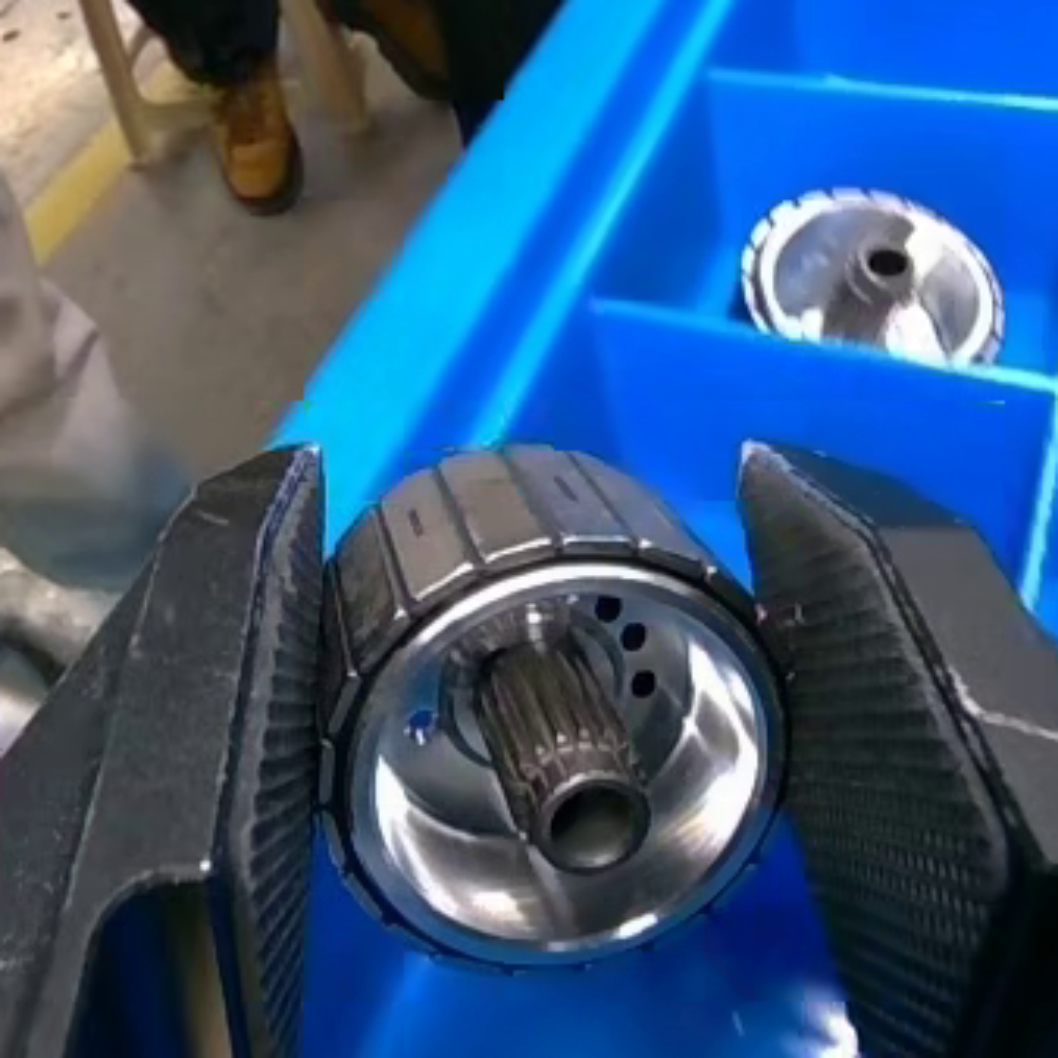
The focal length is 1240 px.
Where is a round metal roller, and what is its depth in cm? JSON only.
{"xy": [552, 724], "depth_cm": 7.9}
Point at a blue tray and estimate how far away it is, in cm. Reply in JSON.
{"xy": [1012, 4], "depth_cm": 19.7}
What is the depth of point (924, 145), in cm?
17.0
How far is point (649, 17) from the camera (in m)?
0.18
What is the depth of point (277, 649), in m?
0.07
